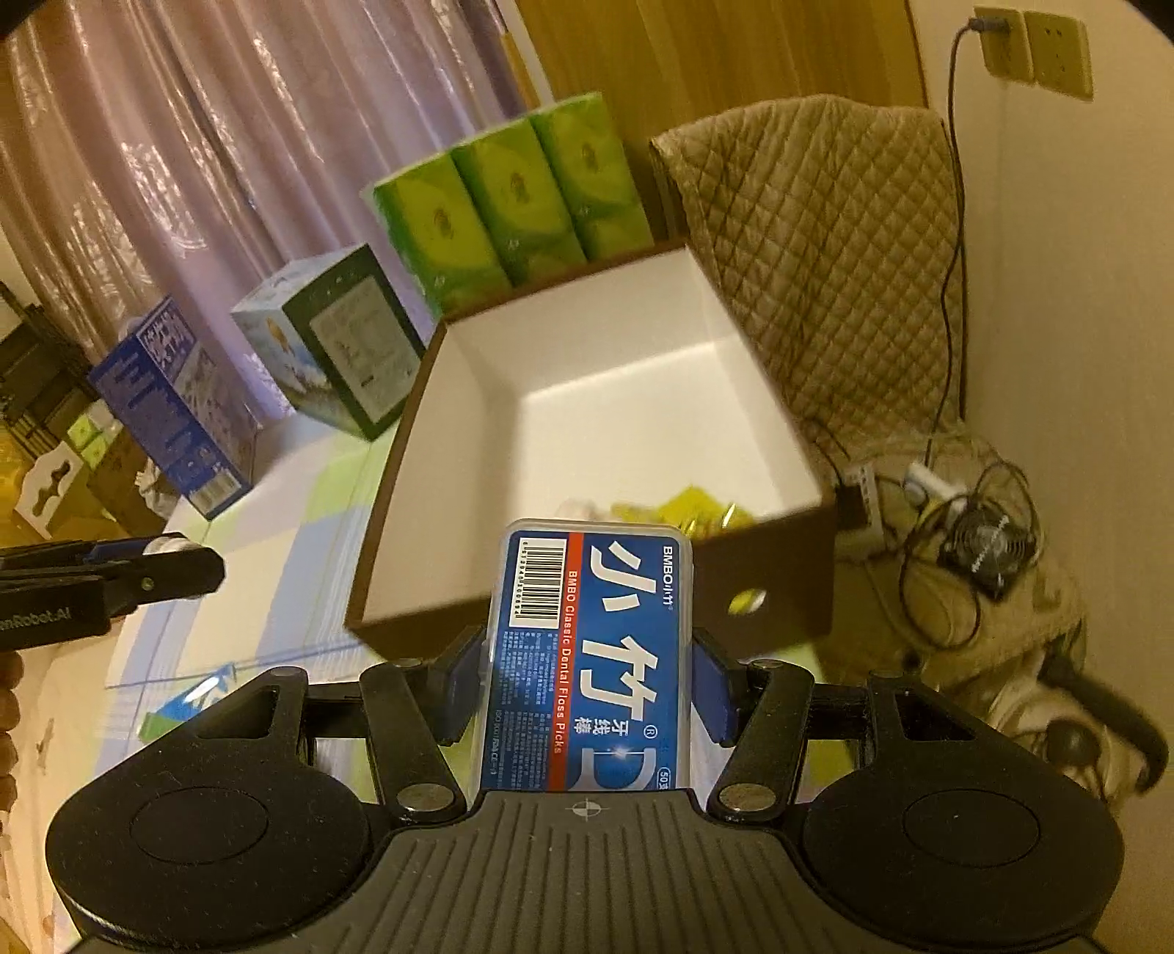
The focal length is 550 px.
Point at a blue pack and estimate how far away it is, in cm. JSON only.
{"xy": [585, 693], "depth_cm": 12.0}
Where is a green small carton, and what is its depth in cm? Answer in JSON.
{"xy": [580, 140], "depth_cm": 46.1}
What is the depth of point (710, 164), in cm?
53.0
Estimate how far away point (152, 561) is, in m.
0.17
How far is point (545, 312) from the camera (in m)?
0.50
